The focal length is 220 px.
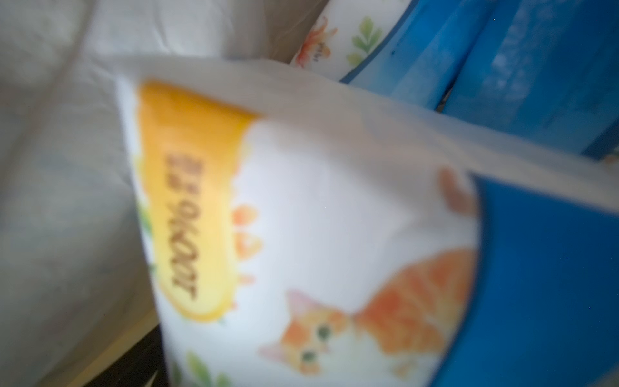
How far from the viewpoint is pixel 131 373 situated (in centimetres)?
6.3

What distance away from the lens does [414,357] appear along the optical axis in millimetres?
59

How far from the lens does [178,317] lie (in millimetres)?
75

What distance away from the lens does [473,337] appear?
0.058m

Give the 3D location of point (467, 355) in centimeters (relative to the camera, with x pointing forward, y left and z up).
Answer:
(5.8, -4.4, -4.2)

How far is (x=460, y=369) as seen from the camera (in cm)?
5.9

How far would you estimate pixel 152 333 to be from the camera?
7.4 cm

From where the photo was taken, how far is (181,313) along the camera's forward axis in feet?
0.244

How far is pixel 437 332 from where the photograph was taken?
0.059m

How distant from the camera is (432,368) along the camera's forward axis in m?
0.060
